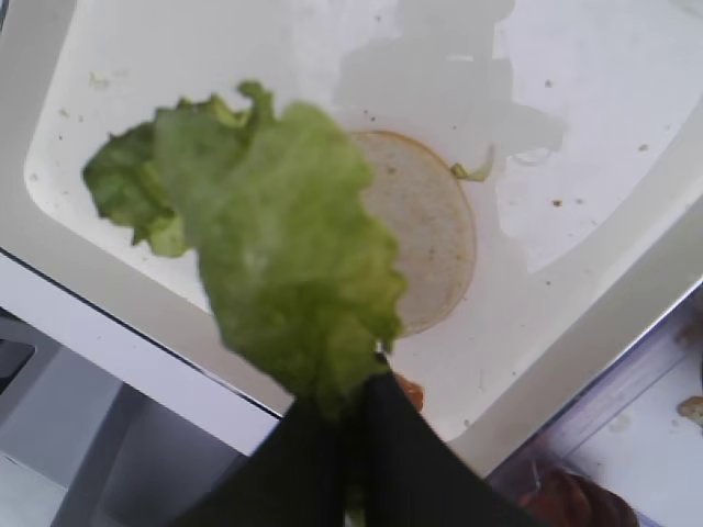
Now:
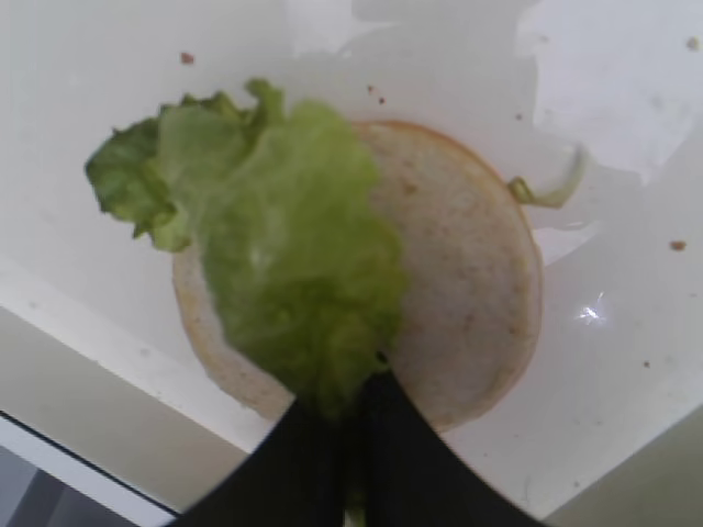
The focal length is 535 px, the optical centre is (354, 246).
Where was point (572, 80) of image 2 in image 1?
[483, 104]
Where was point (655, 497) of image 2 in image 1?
[560, 371]
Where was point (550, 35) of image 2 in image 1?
[468, 78]
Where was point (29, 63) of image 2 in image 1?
[155, 102]
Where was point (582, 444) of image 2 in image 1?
[514, 341]
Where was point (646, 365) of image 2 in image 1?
[548, 283]
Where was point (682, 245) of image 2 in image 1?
[559, 203]
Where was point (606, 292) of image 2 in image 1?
[518, 234]
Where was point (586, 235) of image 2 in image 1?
[501, 198]
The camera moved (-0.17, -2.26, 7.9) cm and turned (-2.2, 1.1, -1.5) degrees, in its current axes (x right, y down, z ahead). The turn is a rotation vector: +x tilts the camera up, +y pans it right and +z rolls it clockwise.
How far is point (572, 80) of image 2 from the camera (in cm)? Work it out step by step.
Same point in image 1: (483, 104)
Lens distortion: small
With the camera's turn undone = (483, 104) rotated by (2.2, -1.1, 1.5) degrees = (477, 86)
Shift in x = 477 − 572 = -95 px
Pixels from centre = 477 − 354 = 123 px
Depth = (focal length × move right − pixels from centre × move ahead) ÷ shift = (535 × (-0.17) − 123 × 7.9) ÷ (-95) = (-90.95 − 971.7) ÷ (-95) = -1062.65 ÷ (-95) = 11.2 cm
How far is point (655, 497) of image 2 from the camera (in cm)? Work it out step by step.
Same point in image 1: (560, 371)
Lens distortion: small
With the camera's turn undone = (560, 371) rotated by (2.2, -1.1, 1.5) degrees = (544, 354)
Shift in y = 354 − 497 = -143 px
Pixels from centre = 354 − 246 = 108 px
Depth = (focal length × move down − pixels from centre × move ahead) ÷ shift = (535 × (-2.26) − 108 × 7.9) ÷ (-143) = (-1209.1 − 853.2) ÷ (-143) = -2062.3 ÷ (-143) = 14.4 cm
